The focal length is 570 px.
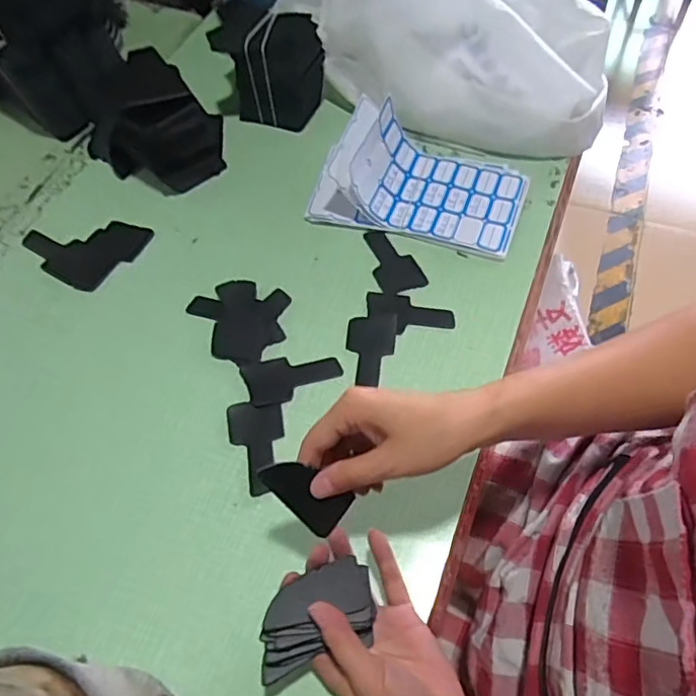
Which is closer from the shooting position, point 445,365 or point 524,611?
point 524,611

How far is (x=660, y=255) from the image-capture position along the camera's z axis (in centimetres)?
150.6

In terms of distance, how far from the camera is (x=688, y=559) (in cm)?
21.9

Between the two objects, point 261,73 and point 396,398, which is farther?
point 261,73

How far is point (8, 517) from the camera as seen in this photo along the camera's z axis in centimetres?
47.2

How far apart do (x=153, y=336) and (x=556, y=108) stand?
0.473 meters

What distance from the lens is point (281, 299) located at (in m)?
0.565

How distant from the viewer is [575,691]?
0.329 m

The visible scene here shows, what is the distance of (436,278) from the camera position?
1.862 feet

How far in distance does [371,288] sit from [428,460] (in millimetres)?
254

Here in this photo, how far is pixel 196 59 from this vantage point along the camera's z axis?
756mm

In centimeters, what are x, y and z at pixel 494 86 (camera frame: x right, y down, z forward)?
(16.0, -27.9, 62.0)

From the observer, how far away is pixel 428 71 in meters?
0.639

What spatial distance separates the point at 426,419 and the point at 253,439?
0.641 feet

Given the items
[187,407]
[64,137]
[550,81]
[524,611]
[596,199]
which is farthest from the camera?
[596,199]

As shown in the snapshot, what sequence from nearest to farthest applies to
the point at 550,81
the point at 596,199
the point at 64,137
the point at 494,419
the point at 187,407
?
the point at 494,419
the point at 187,407
the point at 550,81
the point at 64,137
the point at 596,199

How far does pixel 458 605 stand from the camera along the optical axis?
55.9cm

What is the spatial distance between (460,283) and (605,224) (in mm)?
1229

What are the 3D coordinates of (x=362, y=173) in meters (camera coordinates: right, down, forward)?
(0.017, -0.171, 0.583)

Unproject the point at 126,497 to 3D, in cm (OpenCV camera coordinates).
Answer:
(-17.2, 12.0, 47.3)

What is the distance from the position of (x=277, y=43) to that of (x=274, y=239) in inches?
7.85

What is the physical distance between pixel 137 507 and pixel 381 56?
520 millimetres

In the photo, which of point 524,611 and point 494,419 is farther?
point 524,611
